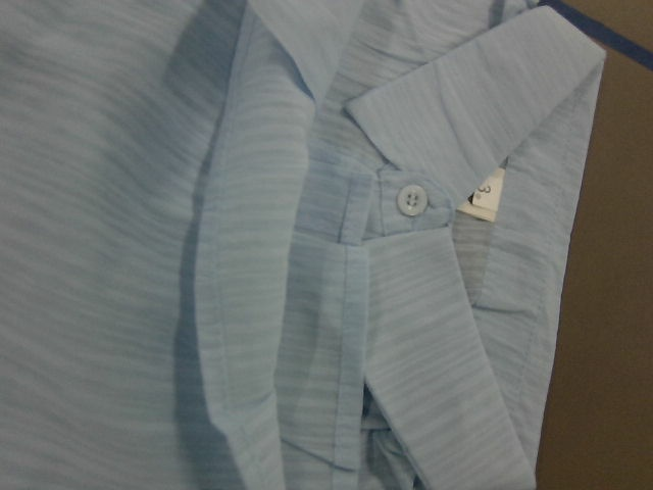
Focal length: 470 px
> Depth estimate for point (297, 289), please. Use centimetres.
17.1 cm
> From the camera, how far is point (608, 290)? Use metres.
0.218 m
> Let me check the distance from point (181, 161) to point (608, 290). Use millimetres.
195 mm
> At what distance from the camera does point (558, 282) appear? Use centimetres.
20.7 cm
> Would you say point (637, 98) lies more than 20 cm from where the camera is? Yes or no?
Yes
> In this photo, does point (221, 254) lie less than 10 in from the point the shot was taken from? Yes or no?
Yes
